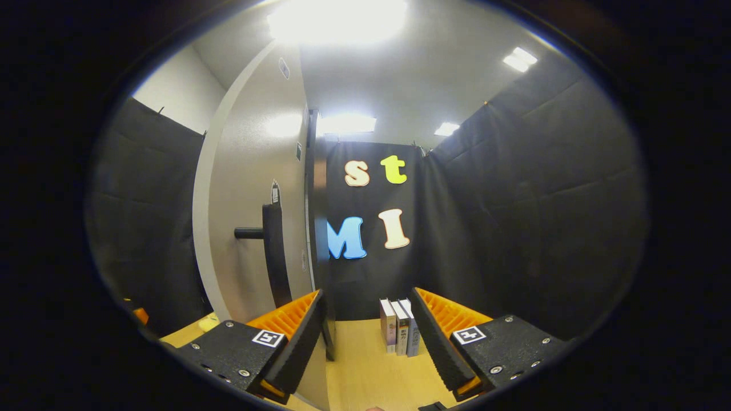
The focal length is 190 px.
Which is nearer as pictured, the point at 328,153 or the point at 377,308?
the point at 377,308

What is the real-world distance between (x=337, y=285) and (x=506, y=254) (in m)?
1.028

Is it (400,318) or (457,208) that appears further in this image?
(457,208)

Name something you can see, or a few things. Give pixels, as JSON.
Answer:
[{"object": "table", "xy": [365, 371]}, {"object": "dark bar handle", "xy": [273, 250]}]

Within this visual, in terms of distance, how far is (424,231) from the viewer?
1302 millimetres

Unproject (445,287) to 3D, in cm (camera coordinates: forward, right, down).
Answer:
(103.6, 52.4, 58.6)

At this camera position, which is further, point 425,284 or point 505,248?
point 425,284

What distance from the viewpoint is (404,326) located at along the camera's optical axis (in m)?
0.470

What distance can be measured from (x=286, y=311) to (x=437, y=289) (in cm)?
122.8

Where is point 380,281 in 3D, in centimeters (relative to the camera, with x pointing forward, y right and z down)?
(116.3, 9.7, 54.9)

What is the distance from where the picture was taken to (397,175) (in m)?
1.470

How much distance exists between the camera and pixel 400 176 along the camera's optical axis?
147.4 centimetres

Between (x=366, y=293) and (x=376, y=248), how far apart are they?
0.359 m

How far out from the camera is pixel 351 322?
0.818 metres

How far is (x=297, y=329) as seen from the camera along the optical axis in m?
0.084

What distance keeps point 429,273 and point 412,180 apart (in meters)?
0.836

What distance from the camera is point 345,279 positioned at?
45.09 inches

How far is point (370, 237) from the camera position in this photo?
1.260 m
